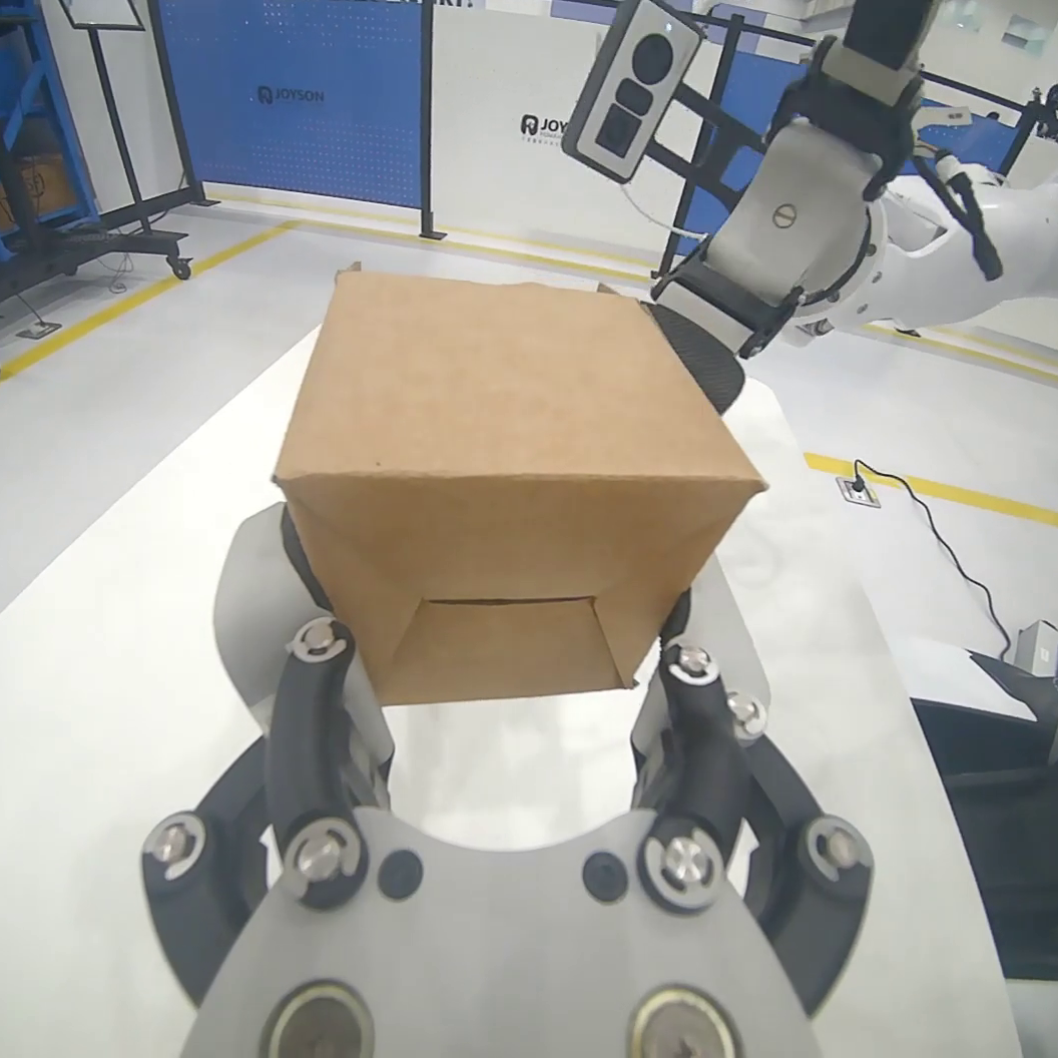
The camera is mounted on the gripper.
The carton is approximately 7.8 centimeters in width.
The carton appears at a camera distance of 7.5 centimeters.
